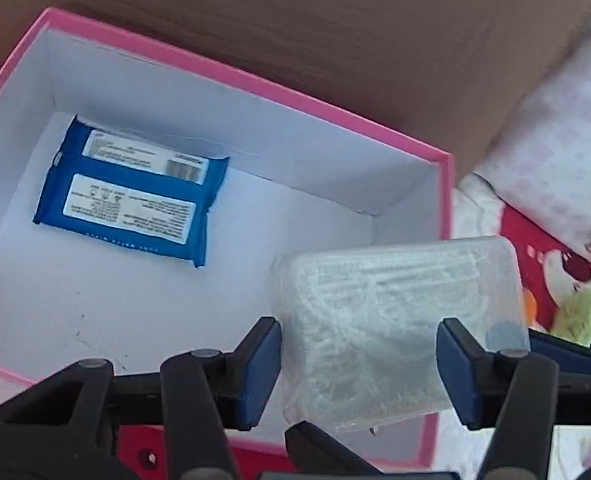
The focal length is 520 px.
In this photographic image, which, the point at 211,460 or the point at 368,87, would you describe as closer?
the point at 211,460

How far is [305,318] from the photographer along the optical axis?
150 millimetres

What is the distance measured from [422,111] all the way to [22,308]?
1.016ft

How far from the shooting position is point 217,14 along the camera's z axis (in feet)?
0.988

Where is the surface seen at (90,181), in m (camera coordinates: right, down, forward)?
(-0.143, -0.039, 0.337)

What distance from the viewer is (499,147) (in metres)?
0.437

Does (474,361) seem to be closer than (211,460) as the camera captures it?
No

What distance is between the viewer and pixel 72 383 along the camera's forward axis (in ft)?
0.295

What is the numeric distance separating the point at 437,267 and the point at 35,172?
30.0cm

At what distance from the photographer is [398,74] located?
0.331 meters

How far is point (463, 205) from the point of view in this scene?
1.540 feet

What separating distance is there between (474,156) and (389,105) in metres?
0.113

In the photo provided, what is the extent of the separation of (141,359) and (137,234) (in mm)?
83

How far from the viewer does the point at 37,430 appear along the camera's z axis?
0.068m

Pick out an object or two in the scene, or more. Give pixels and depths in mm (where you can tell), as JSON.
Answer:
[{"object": "open pink box", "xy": [226, 74], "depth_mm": 300}, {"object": "clear plastic box", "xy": [392, 309]}]

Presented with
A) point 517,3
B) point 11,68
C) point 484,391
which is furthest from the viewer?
point 517,3

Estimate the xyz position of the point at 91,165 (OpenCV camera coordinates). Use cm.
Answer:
(-14.4, -5.0, 33.9)

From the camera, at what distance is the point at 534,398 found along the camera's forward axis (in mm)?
79
